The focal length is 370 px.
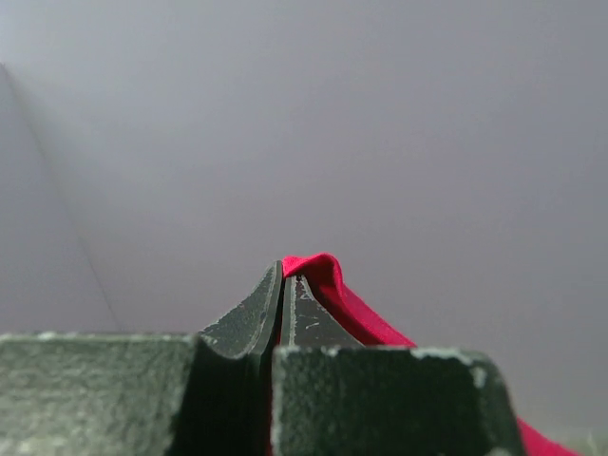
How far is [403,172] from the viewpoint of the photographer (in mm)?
575

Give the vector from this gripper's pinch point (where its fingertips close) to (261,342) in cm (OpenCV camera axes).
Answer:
(-0.3, 0.5, -7.3)

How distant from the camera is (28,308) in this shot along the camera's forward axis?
52.2 cm

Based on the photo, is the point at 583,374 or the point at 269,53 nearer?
the point at 269,53

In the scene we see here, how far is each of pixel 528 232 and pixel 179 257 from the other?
0.584 m

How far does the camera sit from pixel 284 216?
1.983ft

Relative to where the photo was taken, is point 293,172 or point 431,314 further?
point 431,314

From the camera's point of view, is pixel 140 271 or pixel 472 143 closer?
pixel 472 143

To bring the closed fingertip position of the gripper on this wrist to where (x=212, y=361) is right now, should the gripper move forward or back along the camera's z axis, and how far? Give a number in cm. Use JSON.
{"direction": "back", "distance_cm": 10.8}

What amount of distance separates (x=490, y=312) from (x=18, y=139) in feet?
2.701

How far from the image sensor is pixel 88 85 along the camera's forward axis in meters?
0.551

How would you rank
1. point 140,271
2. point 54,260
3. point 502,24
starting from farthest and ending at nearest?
point 140,271 → point 54,260 → point 502,24

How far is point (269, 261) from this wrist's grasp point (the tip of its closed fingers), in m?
0.486

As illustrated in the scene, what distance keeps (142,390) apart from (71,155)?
67.2cm

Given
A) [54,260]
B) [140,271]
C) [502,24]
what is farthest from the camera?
[140,271]

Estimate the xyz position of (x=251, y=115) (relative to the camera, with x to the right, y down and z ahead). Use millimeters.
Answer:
(-77, -172, 555)

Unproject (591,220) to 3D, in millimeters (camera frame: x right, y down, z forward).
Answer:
(467, -15, 595)

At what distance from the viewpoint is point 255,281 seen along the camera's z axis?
0.645 meters

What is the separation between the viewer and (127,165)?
588mm

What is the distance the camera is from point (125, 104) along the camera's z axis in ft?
1.828

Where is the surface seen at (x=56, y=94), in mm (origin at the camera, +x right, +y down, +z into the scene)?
(-373, -206, 557)

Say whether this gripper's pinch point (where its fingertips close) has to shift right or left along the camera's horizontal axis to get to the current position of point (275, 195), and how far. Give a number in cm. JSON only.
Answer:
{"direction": "left", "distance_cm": 3.8}

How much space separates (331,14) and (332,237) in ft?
1.068

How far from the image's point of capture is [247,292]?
65.1 centimetres

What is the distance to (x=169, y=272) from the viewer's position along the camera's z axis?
0.644 m

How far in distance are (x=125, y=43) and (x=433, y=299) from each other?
635 millimetres

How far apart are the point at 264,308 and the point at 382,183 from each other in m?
0.510
